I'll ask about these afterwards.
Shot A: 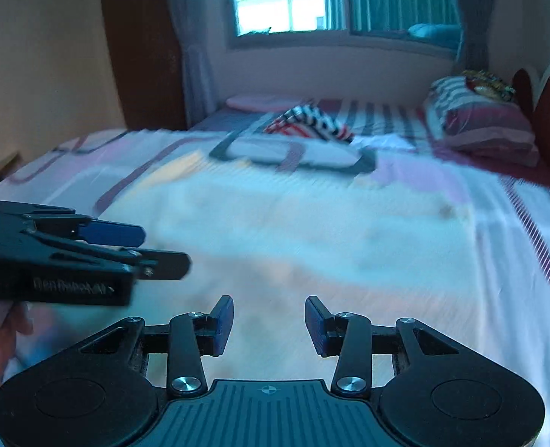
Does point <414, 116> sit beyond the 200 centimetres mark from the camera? no
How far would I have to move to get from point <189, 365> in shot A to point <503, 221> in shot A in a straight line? approximately 33.5 centimetres
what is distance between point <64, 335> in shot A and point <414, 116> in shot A approximately 171.1 centimetres
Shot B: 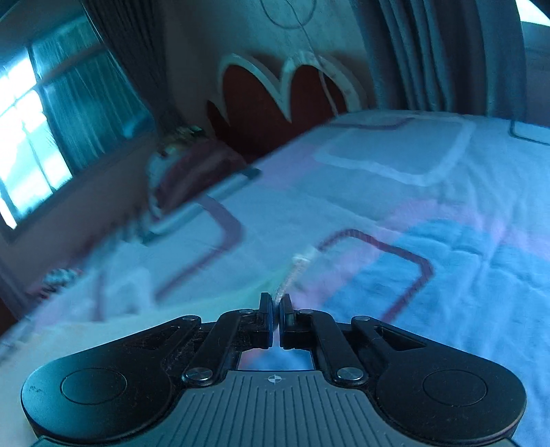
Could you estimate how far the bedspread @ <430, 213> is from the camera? approximately 23.5 centimetres
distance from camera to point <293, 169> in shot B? approximately 44.0 centimetres
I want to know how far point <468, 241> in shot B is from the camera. approximately 18.7 centimetres
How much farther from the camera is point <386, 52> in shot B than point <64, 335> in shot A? 31.0 centimetres
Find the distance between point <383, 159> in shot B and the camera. approximately 35.6 centimetres
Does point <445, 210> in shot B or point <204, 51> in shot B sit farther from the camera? point <204, 51> in shot B
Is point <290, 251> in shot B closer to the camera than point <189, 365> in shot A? no
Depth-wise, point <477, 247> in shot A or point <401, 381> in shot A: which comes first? point <401, 381> in shot A
